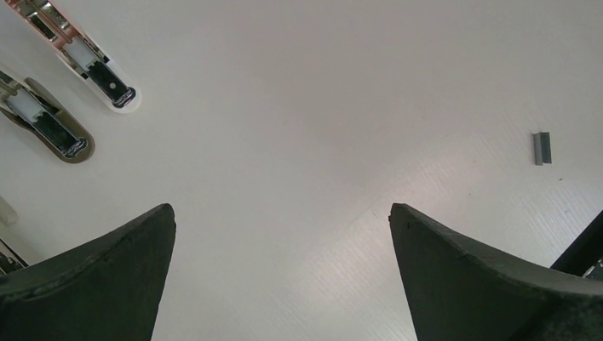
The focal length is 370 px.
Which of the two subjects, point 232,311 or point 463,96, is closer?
point 232,311

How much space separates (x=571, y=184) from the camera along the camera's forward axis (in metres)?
0.415

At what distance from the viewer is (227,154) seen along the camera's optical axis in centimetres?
30.6

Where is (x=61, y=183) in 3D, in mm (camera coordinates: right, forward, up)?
(-183, 272, -10)

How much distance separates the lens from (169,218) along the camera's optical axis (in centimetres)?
14.1

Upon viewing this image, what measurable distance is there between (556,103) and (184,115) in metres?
0.385

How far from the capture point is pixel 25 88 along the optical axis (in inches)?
9.53

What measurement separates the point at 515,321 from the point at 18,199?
31.8 cm

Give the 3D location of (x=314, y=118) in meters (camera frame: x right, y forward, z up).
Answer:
(0.011, 0.326, 0.046)

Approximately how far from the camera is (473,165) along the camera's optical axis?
376 mm

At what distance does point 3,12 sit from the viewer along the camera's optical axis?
10.03 inches

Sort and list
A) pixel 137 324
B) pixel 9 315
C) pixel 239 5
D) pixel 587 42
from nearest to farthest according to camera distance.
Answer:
pixel 9 315 → pixel 137 324 → pixel 239 5 → pixel 587 42

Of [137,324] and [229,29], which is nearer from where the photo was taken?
[137,324]

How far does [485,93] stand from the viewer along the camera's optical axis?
1.231 feet

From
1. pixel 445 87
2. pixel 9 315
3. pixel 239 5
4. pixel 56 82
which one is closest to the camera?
pixel 9 315

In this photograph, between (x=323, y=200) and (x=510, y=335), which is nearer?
(x=510, y=335)

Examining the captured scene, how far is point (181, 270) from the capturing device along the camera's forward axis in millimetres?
302

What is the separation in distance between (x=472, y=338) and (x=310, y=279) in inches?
10.11

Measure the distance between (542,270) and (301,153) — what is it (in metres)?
0.250

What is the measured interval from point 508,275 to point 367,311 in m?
0.299

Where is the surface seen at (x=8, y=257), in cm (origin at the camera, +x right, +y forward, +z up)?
(-20.5, 24.7, -6.1)

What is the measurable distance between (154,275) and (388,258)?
27.2 cm

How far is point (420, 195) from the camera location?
36.1cm
